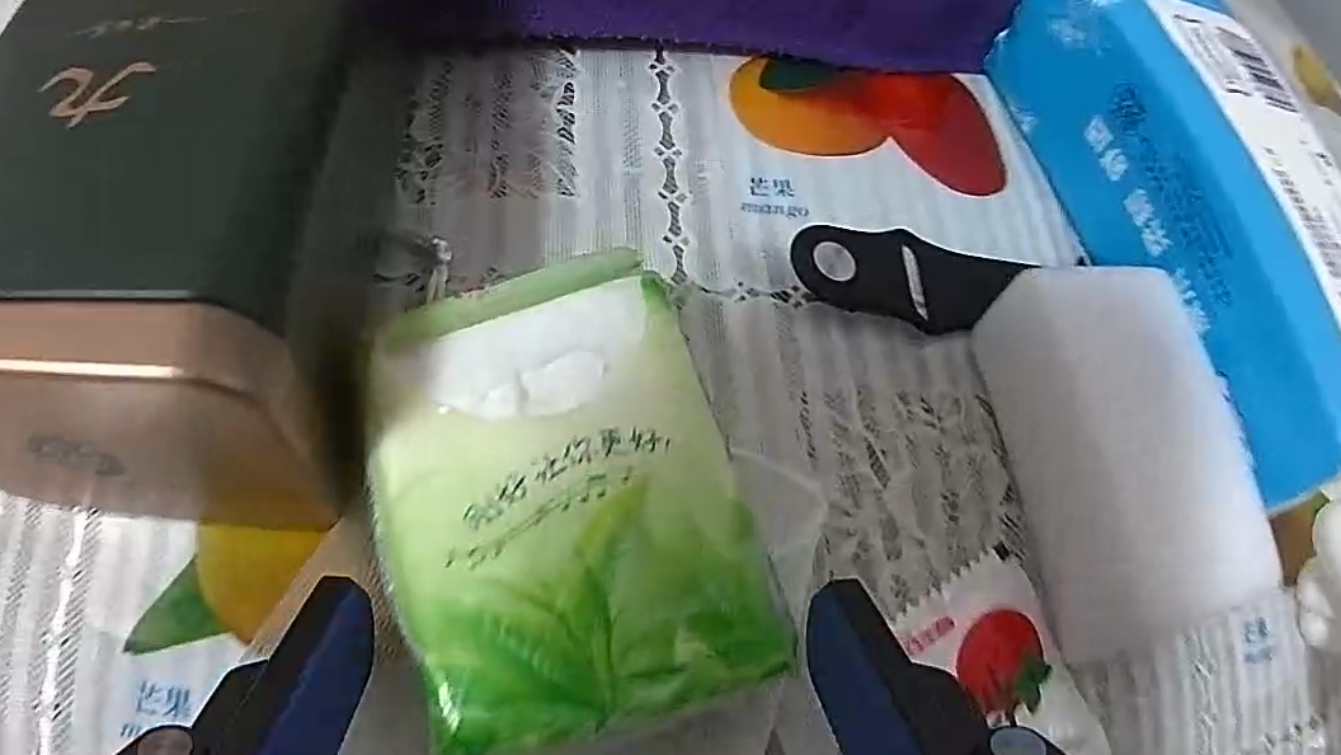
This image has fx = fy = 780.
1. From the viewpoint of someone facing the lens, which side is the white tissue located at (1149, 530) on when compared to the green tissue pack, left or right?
left
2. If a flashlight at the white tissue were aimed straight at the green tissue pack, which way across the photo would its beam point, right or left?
left
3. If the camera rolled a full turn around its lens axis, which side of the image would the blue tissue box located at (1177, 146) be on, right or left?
right
